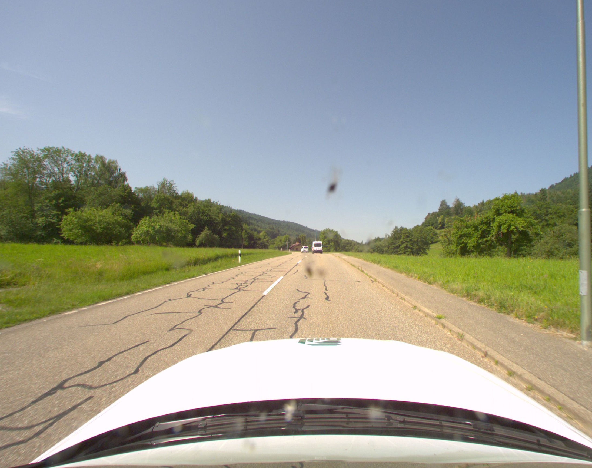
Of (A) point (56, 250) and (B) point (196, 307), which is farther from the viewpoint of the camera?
(A) point (56, 250)

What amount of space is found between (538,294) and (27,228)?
3364 inches

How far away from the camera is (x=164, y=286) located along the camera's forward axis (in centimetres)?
950

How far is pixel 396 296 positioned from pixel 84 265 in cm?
1178

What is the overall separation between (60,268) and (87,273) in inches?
39.1

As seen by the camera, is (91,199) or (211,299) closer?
(211,299)

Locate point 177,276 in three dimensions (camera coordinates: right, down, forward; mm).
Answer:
(-4947, 1798, 11497)

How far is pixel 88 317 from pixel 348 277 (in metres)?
8.26

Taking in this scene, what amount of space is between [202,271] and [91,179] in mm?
78635

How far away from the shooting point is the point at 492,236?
25.2 m

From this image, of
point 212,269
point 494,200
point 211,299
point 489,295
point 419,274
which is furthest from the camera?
point 494,200

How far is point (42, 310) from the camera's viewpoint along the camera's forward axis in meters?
6.04

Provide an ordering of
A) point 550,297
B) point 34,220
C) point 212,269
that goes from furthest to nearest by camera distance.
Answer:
point 34,220, point 212,269, point 550,297

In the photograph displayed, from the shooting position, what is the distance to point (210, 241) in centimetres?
7599

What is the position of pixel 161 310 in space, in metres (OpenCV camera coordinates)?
(-2.98, 1.71, 6.12)

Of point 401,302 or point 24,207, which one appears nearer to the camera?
point 401,302

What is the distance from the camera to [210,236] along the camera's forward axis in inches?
2868

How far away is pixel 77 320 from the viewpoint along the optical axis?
5.52 metres

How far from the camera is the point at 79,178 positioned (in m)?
71.7

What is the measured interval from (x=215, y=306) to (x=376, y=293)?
4.30m

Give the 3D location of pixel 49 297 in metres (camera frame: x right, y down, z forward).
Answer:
(-6.26, 1.62, 7.24)

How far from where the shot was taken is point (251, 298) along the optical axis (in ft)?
23.1

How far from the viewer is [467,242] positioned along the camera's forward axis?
88.9ft
